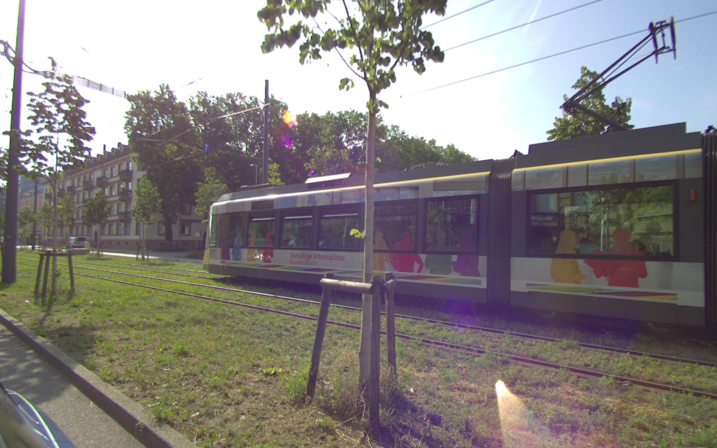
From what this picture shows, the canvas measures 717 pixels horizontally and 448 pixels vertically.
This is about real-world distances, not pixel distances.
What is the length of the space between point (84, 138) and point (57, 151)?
0.70 metres

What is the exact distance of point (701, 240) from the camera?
616 cm

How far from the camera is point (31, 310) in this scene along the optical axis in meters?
7.94

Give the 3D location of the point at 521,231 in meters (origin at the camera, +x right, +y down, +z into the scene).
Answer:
(3.30, 0.15, 8.03)

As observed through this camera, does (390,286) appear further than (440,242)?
Yes

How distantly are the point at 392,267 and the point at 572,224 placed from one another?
13.4ft

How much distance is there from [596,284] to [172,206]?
174 feet

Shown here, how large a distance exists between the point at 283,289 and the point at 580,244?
8401 mm

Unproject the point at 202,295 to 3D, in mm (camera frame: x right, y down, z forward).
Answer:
(-4483, 2015, 11416)

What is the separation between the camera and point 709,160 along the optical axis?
6.05 m

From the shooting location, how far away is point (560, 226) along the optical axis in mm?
7434

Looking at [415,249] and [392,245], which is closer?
[415,249]

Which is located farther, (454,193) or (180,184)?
(180,184)

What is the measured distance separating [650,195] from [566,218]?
2.56m

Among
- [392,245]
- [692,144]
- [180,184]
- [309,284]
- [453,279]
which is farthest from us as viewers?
[180,184]

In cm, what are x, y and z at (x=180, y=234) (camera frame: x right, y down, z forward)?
(-2413, 140, 5395)

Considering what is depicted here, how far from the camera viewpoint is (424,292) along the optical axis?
909 centimetres

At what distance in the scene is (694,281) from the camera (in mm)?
6048

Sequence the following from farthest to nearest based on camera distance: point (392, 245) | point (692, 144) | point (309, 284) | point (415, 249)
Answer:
point (309, 284)
point (392, 245)
point (415, 249)
point (692, 144)

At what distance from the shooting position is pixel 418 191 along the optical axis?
30.8 ft

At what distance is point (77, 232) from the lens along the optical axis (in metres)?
79.5

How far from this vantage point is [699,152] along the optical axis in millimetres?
6138

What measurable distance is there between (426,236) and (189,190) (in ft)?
165
